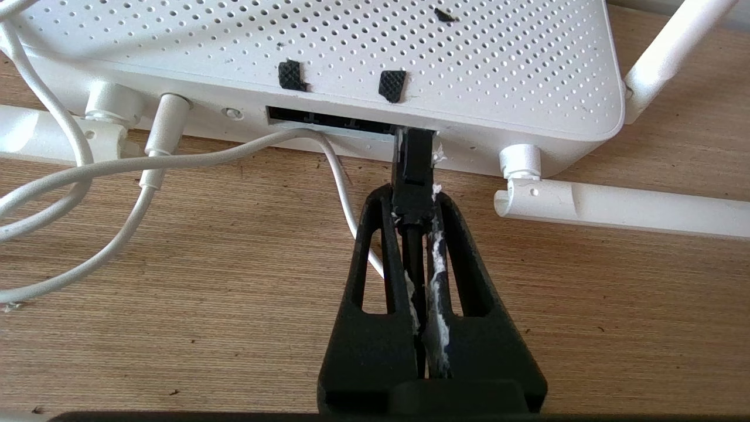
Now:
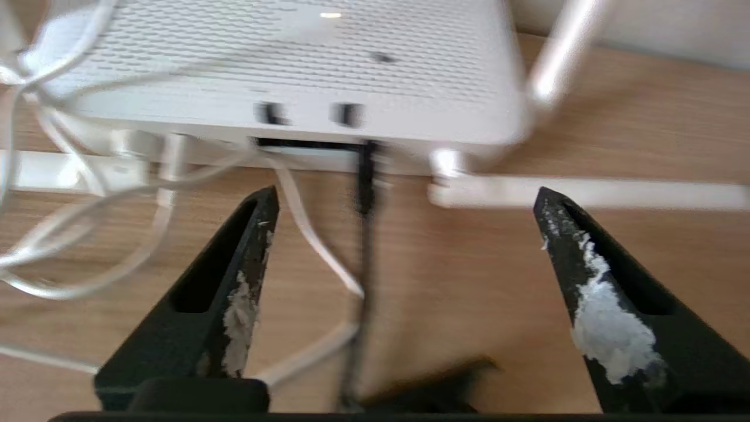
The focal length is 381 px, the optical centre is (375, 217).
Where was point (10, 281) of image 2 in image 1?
out of view
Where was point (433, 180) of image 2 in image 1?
[493, 181]
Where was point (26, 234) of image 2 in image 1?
out of view
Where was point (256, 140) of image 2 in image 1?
[270, 111]
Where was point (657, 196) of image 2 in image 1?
out of view
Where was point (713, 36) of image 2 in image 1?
out of view
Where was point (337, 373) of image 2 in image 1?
out of view
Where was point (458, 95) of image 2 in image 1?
[537, 72]
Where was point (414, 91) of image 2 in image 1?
[482, 62]
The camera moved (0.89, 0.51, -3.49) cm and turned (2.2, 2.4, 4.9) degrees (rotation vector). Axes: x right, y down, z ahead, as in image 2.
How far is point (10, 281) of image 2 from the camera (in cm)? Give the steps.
Same point in image 1: out of view, so can't triangulate
Depth by eye ≈ 14.1 cm
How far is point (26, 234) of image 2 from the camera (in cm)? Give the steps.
Same point in image 1: out of view, so can't triangulate
Depth by eye ≈ 14.9 cm
